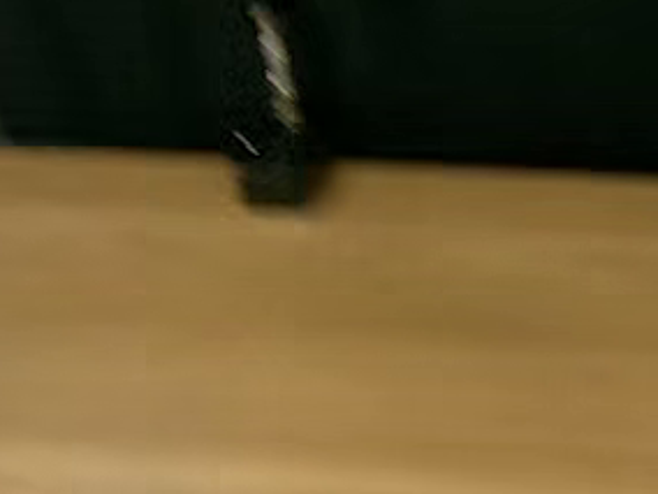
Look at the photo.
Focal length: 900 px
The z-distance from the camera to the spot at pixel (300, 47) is 61 cm.
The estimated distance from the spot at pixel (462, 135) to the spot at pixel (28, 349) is 32 cm.
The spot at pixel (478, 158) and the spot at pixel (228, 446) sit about 28 cm from each other.
